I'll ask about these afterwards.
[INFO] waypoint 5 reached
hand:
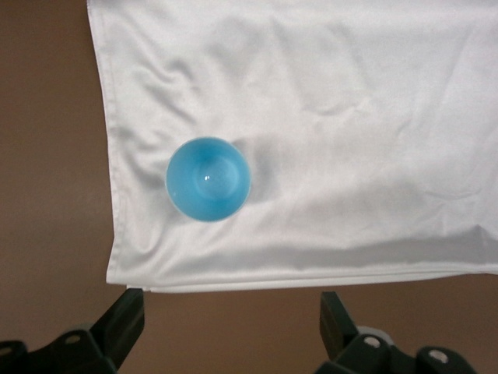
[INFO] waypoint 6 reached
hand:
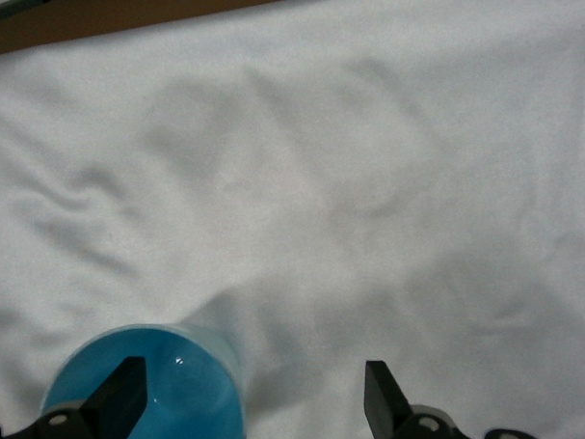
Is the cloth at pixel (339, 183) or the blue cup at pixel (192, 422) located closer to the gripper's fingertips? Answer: the blue cup
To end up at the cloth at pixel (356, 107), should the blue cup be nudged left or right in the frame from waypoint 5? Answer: right
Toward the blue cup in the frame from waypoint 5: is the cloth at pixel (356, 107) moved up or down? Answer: down
